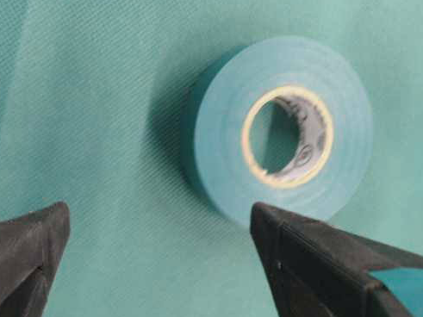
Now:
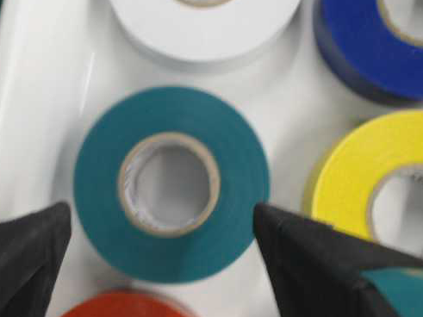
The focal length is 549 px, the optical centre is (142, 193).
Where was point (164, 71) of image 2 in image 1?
out of view
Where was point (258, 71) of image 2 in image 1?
out of view
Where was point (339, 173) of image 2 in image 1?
out of view
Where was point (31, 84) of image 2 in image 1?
out of view
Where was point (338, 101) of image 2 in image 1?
out of view
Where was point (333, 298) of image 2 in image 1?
on the gripper
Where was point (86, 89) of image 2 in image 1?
out of view
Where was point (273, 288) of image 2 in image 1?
on the gripper
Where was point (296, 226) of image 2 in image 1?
on the gripper
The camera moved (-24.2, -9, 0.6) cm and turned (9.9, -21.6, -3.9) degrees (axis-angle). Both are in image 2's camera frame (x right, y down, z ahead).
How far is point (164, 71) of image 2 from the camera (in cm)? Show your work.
In image 1: out of view, so can't triangulate
Estimated depth ≈ 22.8 cm
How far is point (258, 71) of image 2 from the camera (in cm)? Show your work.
In image 1: out of view, so can't triangulate
Estimated depth ≈ 22.4 cm
